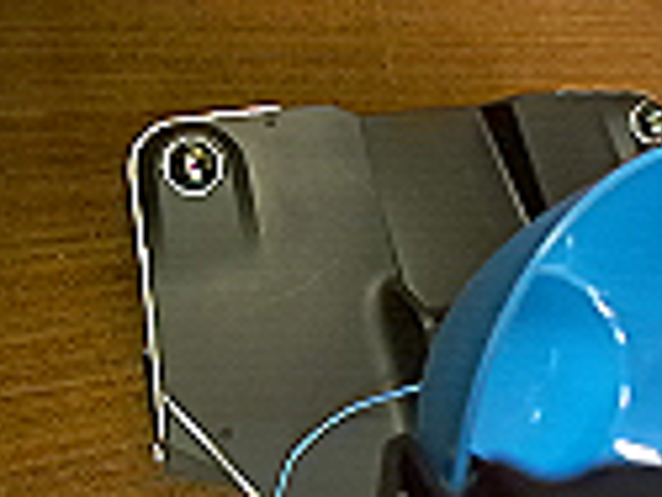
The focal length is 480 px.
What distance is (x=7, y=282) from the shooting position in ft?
1.679

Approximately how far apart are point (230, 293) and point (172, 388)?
90mm

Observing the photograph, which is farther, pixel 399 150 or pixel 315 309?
pixel 399 150

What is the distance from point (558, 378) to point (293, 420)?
261mm

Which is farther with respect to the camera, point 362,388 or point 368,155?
point 368,155

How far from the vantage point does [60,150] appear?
21.31 inches

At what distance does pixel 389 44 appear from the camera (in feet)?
2.191

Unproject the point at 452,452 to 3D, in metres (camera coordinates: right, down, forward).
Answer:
(0.035, 0.059, 0.138)

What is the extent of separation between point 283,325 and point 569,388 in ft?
0.891

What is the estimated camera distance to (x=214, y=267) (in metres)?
0.425

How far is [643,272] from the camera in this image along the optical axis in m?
0.173

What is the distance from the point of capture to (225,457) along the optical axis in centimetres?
37.9

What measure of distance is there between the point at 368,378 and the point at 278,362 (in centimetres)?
7.9

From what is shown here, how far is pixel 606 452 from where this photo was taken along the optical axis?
0.180 meters

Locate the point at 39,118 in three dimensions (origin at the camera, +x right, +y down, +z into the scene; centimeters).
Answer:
(-34.2, -15.3, 57.0)

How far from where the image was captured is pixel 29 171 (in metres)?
0.542

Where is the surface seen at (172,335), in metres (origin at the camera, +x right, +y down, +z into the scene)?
(-0.132, 0.073, 0.401)

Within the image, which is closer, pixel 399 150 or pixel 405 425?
pixel 405 425

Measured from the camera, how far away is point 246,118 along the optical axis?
0.472 metres

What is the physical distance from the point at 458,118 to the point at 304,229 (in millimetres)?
270

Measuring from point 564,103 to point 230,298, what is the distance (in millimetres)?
455
